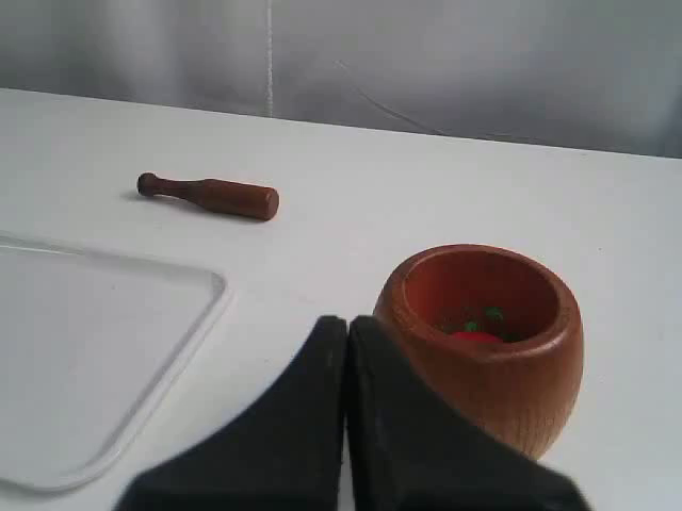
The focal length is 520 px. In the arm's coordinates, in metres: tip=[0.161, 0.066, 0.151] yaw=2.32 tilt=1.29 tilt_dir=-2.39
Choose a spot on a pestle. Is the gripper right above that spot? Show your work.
Pestle: at (209, 195)
Spot straight below the gripper: below the image
Offset right in the image: about -0.124 m
Offset up in the image: about 0.360 m
Image right, in the arm's axes = (cos(yaw), sin(yaw)) = (cos(2.32), sin(2.32)) = (-0.681, 0.732)
Image up, in the arm's axes = (-sin(yaw), cos(yaw)) = (-0.732, -0.681)
Move = offset right * image right + offset up * image up = -0.124 * (-0.681, 0.732) + 0.360 * (-0.732, -0.681) = (-0.179, -0.336) m
Goal = tip + move = (0.161, 0.066) + (-0.179, -0.336) = (-0.018, -0.270) m
Distance to move = sqrt((-0.179)^2 + (-0.336)^2) = 0.381 m
Lined up (within 0.02 m)? 0.381 >= 0.02, so no
